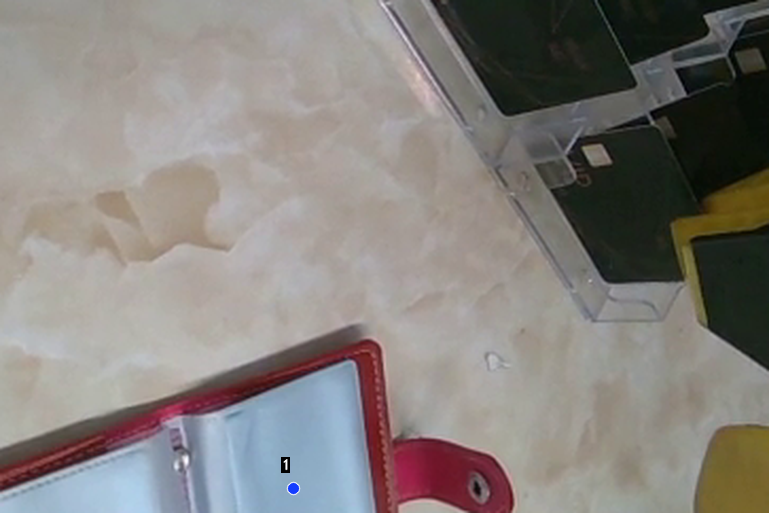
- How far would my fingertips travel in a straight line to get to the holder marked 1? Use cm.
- 17.5 cm.
